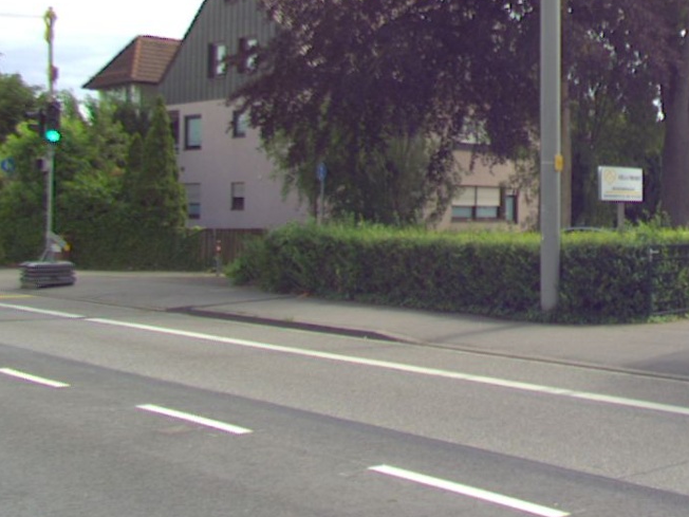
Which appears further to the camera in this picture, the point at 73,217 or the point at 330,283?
the point at 73,217

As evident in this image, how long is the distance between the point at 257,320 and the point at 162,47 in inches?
1462

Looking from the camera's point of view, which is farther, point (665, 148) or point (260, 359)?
point (665, 148)

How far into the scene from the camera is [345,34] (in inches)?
942

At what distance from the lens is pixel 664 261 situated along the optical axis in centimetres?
1460

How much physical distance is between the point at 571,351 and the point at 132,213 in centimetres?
2108

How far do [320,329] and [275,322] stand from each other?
136 centimetres

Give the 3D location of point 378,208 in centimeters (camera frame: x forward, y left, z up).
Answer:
(2793, -94, 124)

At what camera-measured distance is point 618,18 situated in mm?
21819

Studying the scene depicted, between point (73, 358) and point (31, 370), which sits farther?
point (73, 358)

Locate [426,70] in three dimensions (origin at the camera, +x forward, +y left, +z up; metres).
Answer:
(23.10, -1.77, 3.99)

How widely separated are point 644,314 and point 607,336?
3.22 ft

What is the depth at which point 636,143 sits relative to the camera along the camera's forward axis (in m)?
33.5

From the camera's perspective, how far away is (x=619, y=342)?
13287mm

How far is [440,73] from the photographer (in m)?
23.1

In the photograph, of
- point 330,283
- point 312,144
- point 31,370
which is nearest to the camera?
point 31,370

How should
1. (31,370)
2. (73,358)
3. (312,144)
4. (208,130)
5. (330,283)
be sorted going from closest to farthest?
(31,370) < (73,358) < (330,283) < (312,144) < (208,130)

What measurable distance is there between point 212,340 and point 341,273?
399 centimetres

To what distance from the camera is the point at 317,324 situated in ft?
54.6

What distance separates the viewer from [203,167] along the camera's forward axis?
45.1 metres

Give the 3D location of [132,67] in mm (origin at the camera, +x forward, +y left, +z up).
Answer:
(50470, 9211, 8443)

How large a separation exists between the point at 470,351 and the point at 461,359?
1.40 ft

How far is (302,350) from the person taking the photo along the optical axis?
14.2 m
